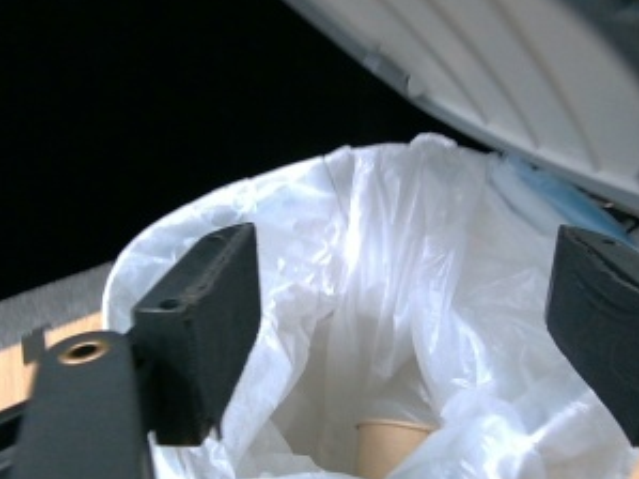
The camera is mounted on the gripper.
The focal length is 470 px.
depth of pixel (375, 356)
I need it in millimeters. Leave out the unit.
295
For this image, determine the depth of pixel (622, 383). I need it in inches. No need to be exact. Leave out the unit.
3
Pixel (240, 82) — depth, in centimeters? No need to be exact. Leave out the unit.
109
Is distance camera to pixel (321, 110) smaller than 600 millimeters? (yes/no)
No.
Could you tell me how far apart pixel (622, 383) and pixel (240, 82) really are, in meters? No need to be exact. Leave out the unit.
1.11
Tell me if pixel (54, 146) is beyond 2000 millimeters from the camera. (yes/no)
No.
